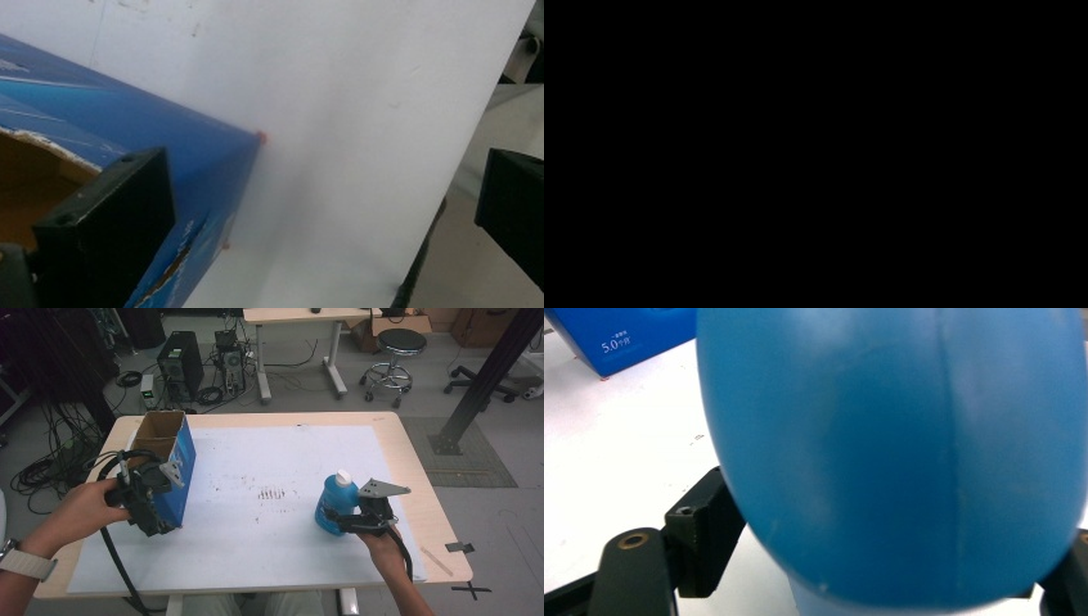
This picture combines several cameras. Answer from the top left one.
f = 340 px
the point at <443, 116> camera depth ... 9 in
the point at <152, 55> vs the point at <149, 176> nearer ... the point at <149, 176>
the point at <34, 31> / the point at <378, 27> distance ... 11 in
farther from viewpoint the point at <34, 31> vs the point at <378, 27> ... the point at <34, 31>
